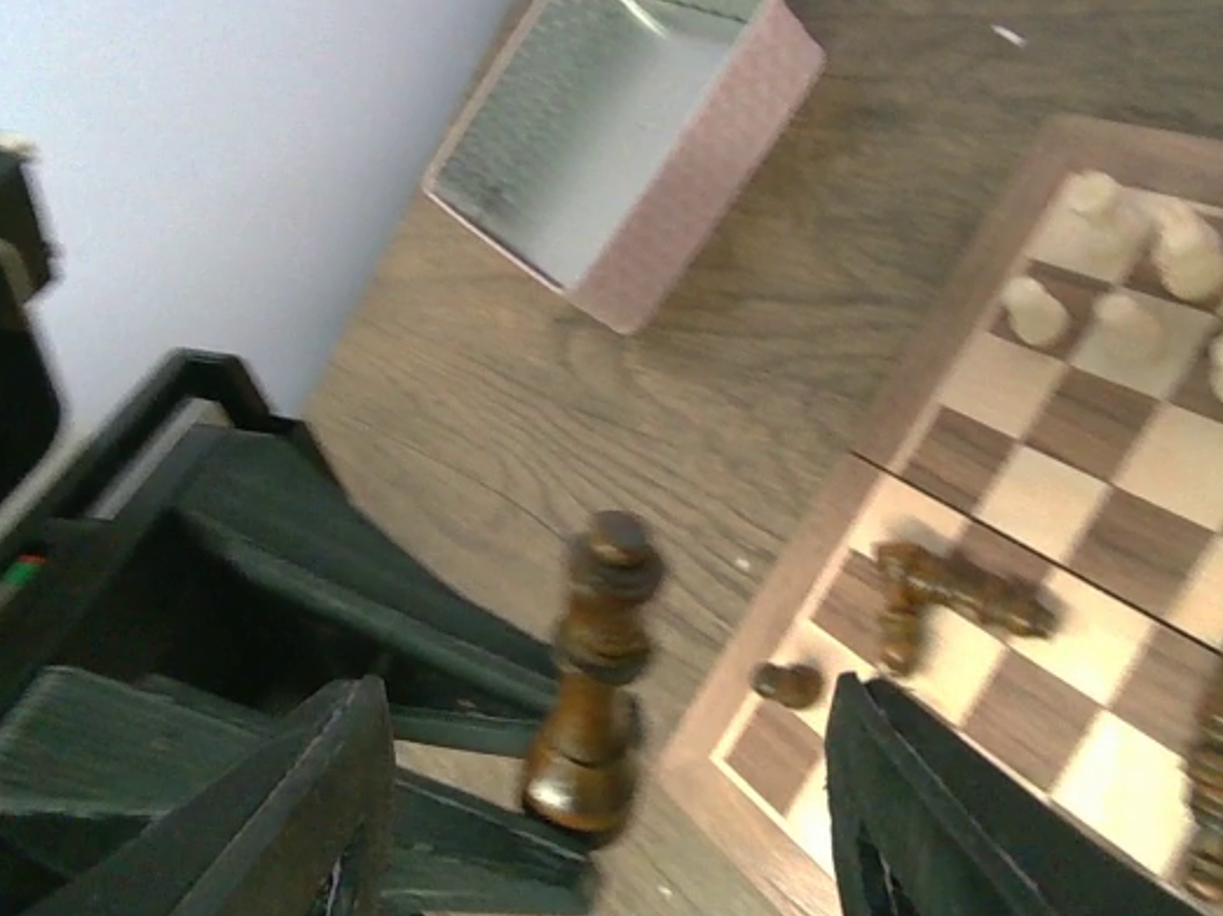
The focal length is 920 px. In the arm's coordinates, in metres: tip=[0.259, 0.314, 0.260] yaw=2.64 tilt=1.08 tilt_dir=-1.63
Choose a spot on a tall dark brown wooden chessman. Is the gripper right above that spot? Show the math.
Tall dark brown wooden chessman: pixel (579, 764)
Going straight down, the gripper lands at: (1109, 824)
Gap right in the picture ≈ -0.021 m
Gap up in the picture ≈ 0.000 m
Picture right, in the arm's axes = (cos(yaw), sin(yaw)) = (cos(2.64), sin(2.64)) = (-0.877, 0.481)
Picture up, in the arm's axes = (-sin(yaw), cos(yaw)) = (-0.481, -0.877)
Move = gap right × picture right + gap up × picture up = -0.021 × (-0.877, 0.481) + 0.000 × (-0.481, -0.877) = (0.018, -0.010) m
Goal = tip + move = (0.259, 0.314) + (0.018, -0.010) = (0.277, 0.304) m
Distance to move = √(0.018² + (-0.010)²) = 0.021 m
Lined up (within 0.02 m)? 0.021 ≥ 0.02, so no
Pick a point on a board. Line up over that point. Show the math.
Board: pixel (1172, 518)
Going straight down, the gripper lands at: (1109, 824)
Gap right in the picture ≈ 0.035 m
Gap up in the picture ≈ 0.079 m
Picture right, in the arm's axes = (cos(yaw), sin(yaw)) = (cos(2.64), sin(2.64)) = (-0.877, 0.481)
Picture up, in the arm's axes = (-sin(yaw), cos(yaw)) = (-0.481, -0.877)
Move = gap right × picture right + gap up × picture up = 0.035 × (-0.877, 0.481) + 0.079 × (-0.481, -0.877) = (-0.069, -0.052) m
Goal = tip + move = (0.259, 0.314) + (-0.069, -0.052) = (0.190, 0.262) m
Distance to move = √((-0.069)² + (-0.052)²) = 0.086 m
Lined up before the move (within 0.02 m)? 0.086 ≥ 0.02, so no
